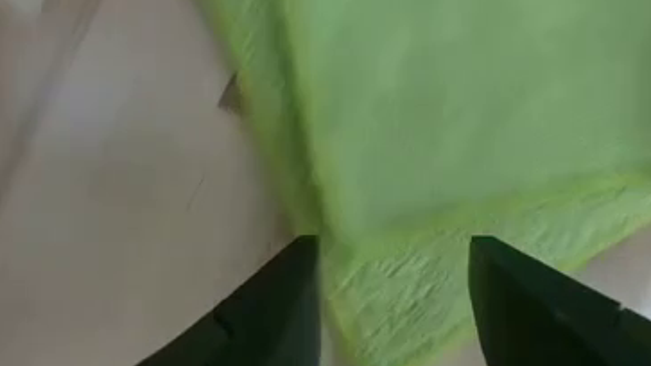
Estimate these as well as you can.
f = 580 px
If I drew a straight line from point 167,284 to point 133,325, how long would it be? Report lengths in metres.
0.012m
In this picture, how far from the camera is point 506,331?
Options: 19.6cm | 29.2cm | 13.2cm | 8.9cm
8.9cm
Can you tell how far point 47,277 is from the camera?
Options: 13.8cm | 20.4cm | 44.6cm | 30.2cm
13.8cm
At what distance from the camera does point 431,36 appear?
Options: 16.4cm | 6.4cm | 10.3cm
16.4cm
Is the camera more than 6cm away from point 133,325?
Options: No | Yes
Yes
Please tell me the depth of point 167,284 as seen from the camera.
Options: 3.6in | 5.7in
5.7in
